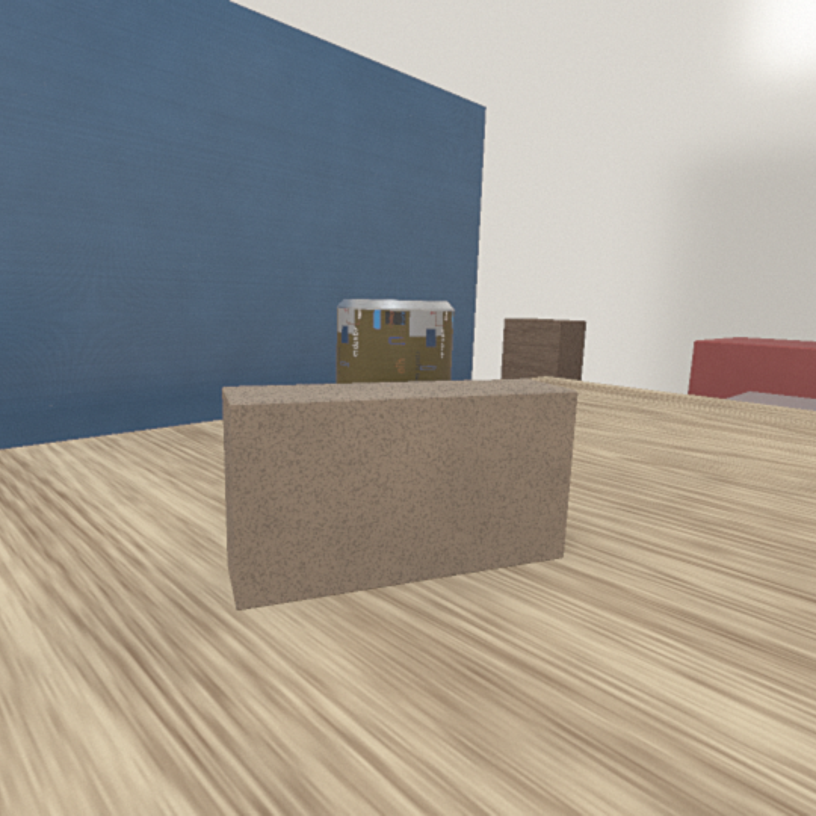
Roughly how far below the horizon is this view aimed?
About 11°.
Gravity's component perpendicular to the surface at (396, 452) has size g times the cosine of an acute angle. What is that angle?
About 90°.
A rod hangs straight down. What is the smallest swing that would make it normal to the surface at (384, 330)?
About 90°.
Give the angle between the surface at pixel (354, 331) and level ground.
About 90°.
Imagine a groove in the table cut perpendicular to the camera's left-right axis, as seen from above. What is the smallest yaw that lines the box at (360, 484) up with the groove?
About 68°.
